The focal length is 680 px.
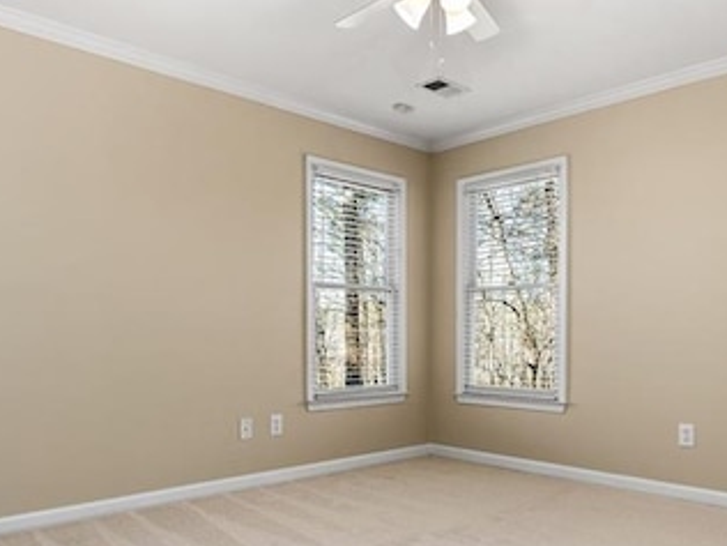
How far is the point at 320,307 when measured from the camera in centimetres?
471

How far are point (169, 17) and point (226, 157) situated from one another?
3.08 ft

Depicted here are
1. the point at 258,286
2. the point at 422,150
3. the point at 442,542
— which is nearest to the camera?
the point at 442,542

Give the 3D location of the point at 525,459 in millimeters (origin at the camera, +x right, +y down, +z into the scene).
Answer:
(1131, 1303, 4609)

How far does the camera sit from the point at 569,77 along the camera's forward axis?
4105mm

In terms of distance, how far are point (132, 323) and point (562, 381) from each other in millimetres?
2689

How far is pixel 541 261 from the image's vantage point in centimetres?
473

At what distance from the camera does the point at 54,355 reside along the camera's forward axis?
344cm

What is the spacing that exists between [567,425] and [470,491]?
0.85m

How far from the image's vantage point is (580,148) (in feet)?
14.7

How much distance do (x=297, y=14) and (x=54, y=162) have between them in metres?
1.40

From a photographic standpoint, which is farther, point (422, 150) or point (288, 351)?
point (422, 150)

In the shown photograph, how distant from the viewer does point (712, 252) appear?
3829 millimetres

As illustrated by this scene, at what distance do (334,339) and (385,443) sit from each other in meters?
0.89

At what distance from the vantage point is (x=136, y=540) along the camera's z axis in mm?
3092

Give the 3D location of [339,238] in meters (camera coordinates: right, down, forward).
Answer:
(-0.16, -0.22, 4.87)

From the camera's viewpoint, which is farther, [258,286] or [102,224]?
[258,286]

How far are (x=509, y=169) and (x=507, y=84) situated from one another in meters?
0.80

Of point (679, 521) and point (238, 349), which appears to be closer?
point (679, 521)

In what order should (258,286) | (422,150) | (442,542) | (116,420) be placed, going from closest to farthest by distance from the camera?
1. (442,542)
2. (116,420)
3. (258,286)
4. (422,150)

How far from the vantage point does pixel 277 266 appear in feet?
14.5

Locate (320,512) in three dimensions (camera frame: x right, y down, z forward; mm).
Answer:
(-225, 1287, 3562)

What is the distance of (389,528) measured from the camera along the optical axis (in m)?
3.26
